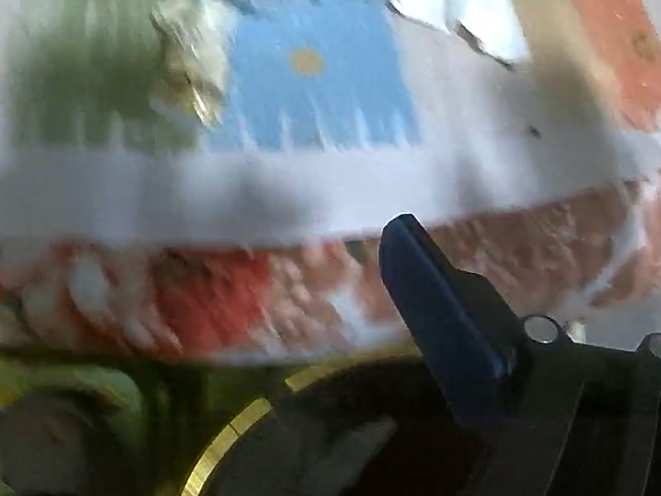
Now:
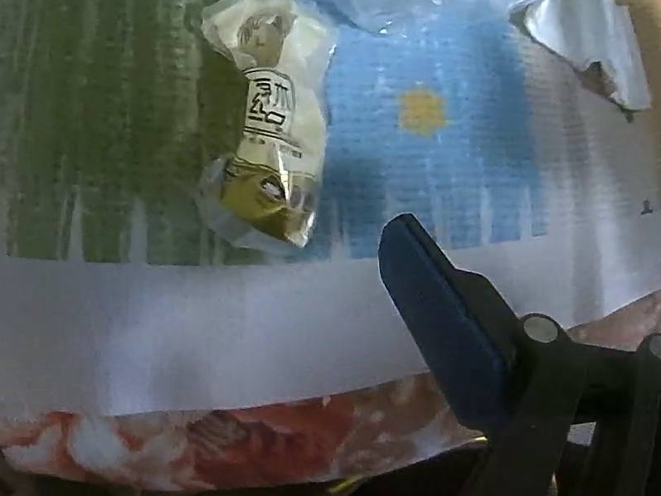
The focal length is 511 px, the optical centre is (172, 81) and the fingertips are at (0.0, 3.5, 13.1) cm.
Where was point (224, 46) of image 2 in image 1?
[169, 31]
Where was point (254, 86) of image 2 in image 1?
[185, 53]
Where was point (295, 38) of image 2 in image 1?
[211, 26]
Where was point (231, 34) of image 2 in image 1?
[173, 25]
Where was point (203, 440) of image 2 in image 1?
[161, 276]
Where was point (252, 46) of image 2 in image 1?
[185, 31]
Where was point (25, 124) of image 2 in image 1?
[49, 77]
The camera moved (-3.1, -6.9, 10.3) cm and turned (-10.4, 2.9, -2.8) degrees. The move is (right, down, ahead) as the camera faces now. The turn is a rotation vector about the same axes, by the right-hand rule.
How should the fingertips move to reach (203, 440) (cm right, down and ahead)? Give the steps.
Match in image 1: (161, 276)
Lens distortion: too large to triangulate
Depth ≈ 13.8 cm
Right of the camera ≈ 1.0 cm
Down from the camera ≈ 11.9 cm
Offset = (right, down, depth) − fingertips = (1.0, 11.9, 13.8) − (0.0, 3.5, 13.1) = (1.0, 8.4, 0.7) cm
If I closed now, would that point be between the fingertips? no
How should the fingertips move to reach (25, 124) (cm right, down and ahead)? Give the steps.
Match in image 1: (49, 77)
Lens distortion: small
Without the rotation = (49, 77) rotated by (10.4, -2.9, 2.8) degrees = (21, -25)
Shift in y = -25 − 124 = -149 px
Pixels from centre = -25 − 81 = -106 px
Depth = (focal length × move down − pixels from centre × move ahead) ÷ shift = (511 × (-6.9) − (-106) × 10.3) ÷ (-149) = (-3525.9 − (-1091.8)) ÷ (-149) = -2434.1 ÷ (-149) = 16.3 cm
Right of the camera ≈ -4.9 cm
Down from the camera ≈ 1.4 cm
Offset = (right, down, depth) − fingertips = (-4.9, 1.4, 16.3) − (0.0, 3.5, 13.1) = (-4.9, -2.1, 3.2) cm
If I closed now, would that point be between the fingertips? no
